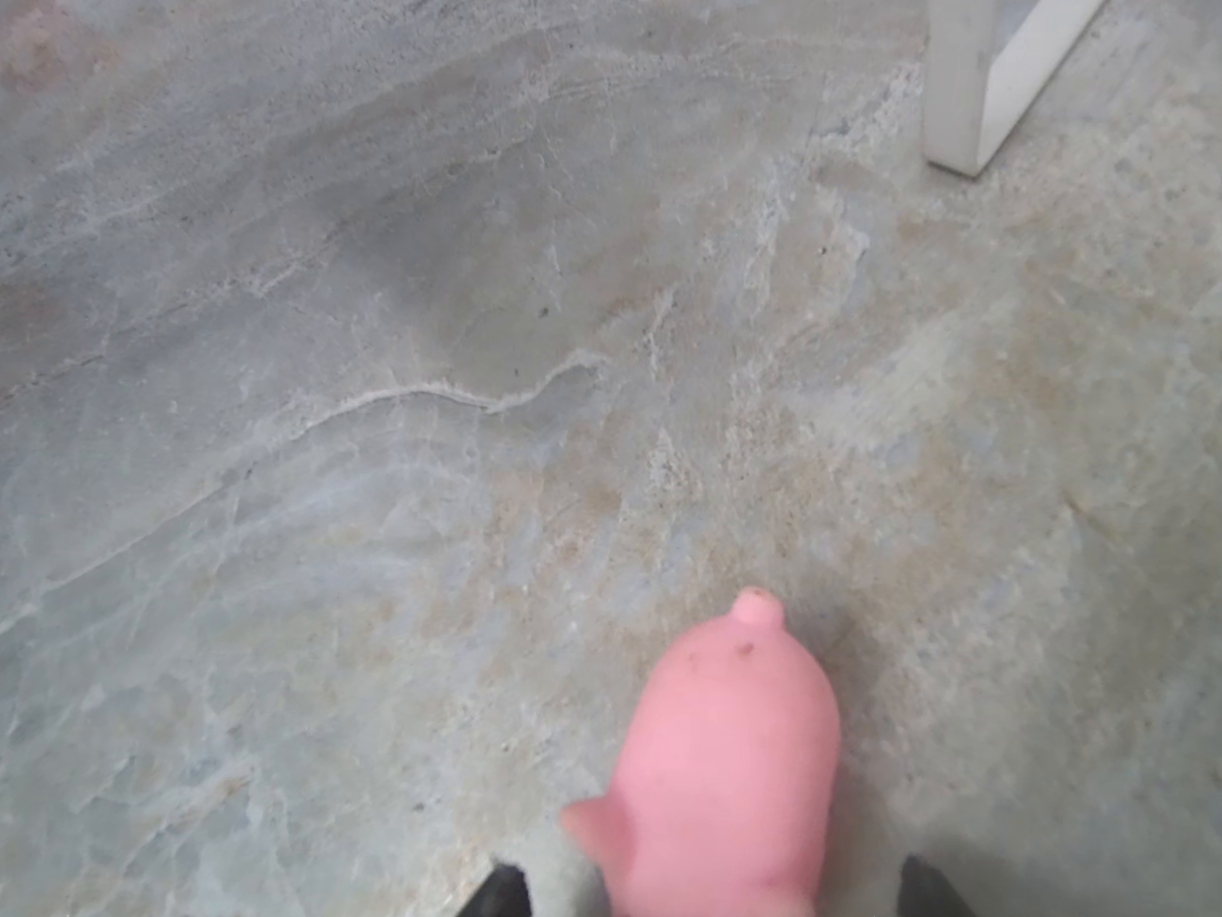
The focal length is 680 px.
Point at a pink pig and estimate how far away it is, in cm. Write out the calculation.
Pixel: (699, 832)
Opposite edges: (628, 732), (822, 858)
Apparent size = √((822 − 628)² + (858 − 732)²) = 231 px
Physical size ≈ 3.0 cm
Distance = focal length × physical size / apparent size = 680 × 3.0 / 231 = 8.8 cm
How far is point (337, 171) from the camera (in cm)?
18.2
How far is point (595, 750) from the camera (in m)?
0.116
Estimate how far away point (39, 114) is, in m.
0.225
